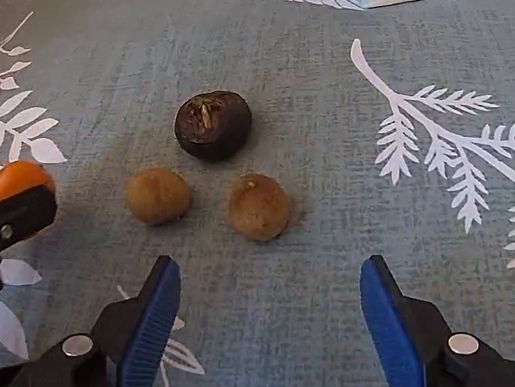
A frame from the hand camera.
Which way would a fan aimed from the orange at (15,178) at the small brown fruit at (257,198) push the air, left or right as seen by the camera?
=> right
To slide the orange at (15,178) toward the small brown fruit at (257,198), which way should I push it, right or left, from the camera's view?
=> right
